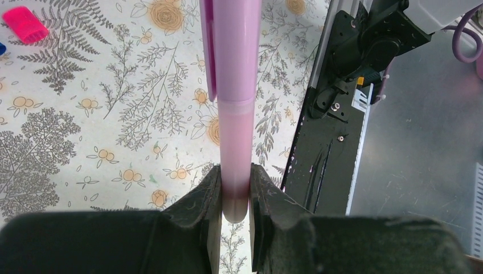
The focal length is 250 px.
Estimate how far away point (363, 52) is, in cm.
34.5
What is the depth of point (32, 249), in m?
0.031
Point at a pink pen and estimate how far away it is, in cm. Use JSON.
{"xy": [230, 17], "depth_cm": 7.1}
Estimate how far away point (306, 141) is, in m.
0.382
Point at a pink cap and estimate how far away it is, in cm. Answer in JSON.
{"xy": [25, 25], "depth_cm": 25.5}
